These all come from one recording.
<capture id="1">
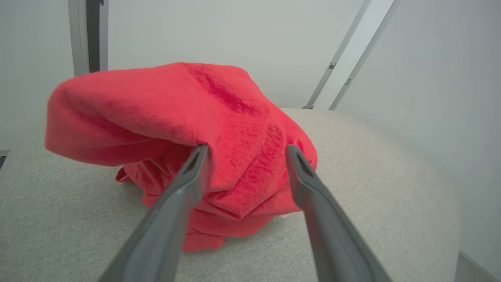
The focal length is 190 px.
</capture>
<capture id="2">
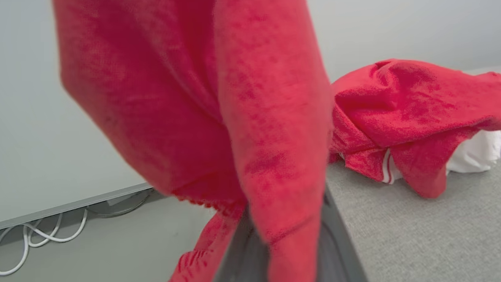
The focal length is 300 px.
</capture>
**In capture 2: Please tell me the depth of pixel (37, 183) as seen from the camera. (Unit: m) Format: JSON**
{"answer_m": 0.68}

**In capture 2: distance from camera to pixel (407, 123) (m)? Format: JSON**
{"answer_m": 0.22}

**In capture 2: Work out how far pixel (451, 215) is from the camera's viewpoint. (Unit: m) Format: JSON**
{"answer_m": 0.22}

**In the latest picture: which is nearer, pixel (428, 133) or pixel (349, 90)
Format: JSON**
{"answer": "pixel (428, 133)"}

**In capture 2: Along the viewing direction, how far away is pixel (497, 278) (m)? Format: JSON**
{"answer_m": 0.18}

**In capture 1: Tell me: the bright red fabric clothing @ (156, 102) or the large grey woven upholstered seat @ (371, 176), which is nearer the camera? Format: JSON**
{"answer": "bright red fabric clothing"}

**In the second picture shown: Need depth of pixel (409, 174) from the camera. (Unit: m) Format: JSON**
{"answer_m": 0.23}

